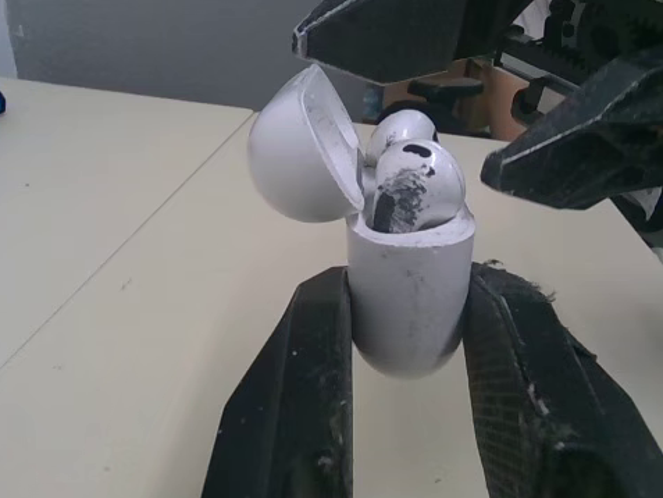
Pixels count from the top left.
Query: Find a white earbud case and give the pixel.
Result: column 406, row 287
